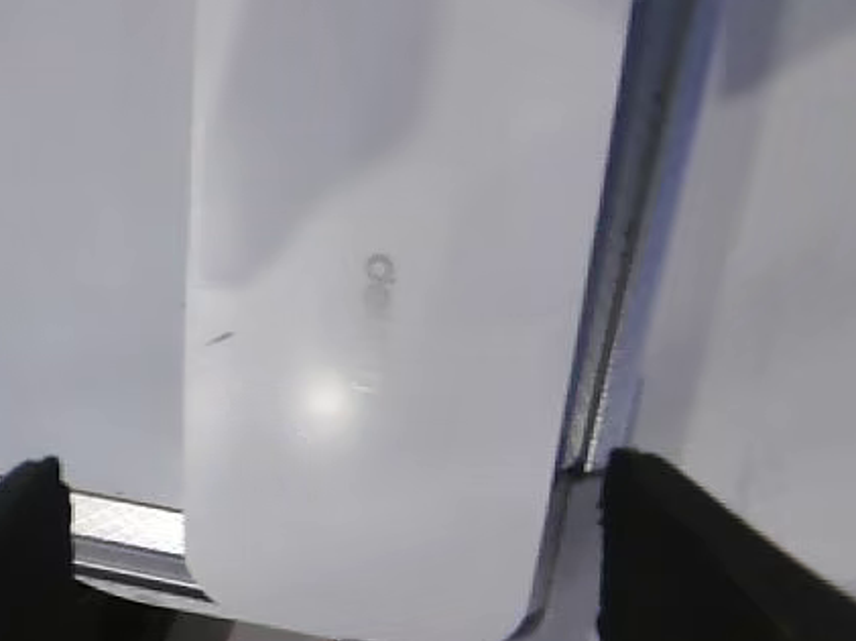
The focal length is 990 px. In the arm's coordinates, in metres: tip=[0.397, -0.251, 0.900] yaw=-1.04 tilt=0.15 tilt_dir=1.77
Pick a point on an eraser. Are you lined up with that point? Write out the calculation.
Eraser: pixel (407, 247)
Where the gripper would land: (361, 373)
Offset right in the picture ≈ 0.007 m
Offset up in the picture ≈ 0.022 m
Picture right, in the arm's axes = (cos(yaw), sin(yaw)) = (cos(-1.04), sin(-1.04)) = (0.506, -0.862)
Picture up, in the arm's axes = (-sin(yaw), cos(yaw)) = (0.862, 0.506)
Move = offset right × picture right + offset up × picture up = 0.007 × (0.506, -0.862) + 0.022 × (0.862, 0.506) = (0.023, 0.005) m
Target = tip + move = (0.397, -0.251) + (0.023, 0.005) = (0.420, -0.246) m
Distance to move = √(0.023² + 0.005²) = 0.024 m
Lined up (within 0.02 m)? 0.024 ≥ 0.02, so no
